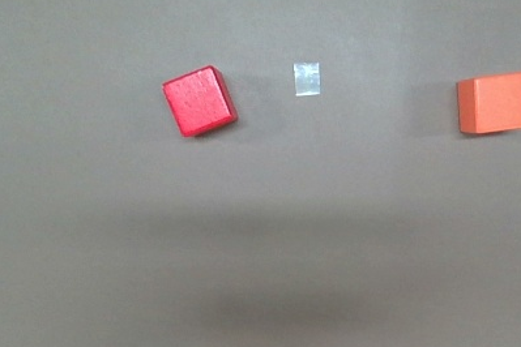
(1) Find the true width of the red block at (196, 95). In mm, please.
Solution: About 51mm, judging by the image.
